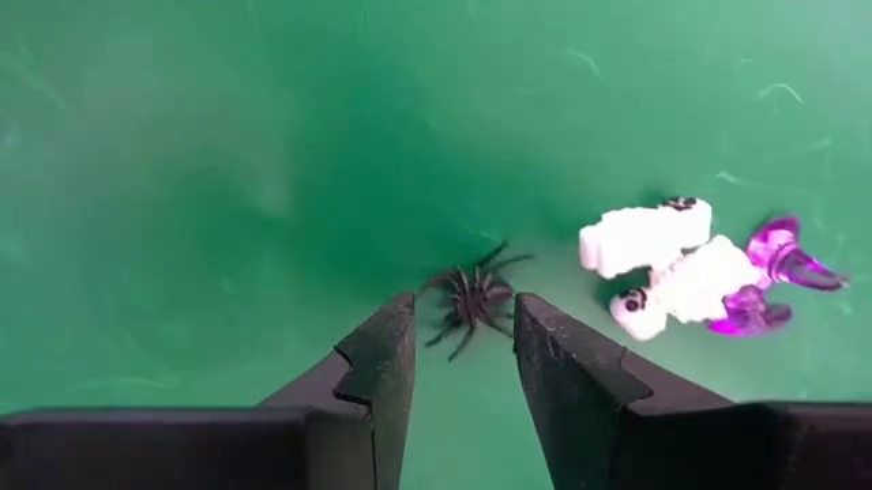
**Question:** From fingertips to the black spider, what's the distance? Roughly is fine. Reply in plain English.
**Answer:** About 12 millimeters.

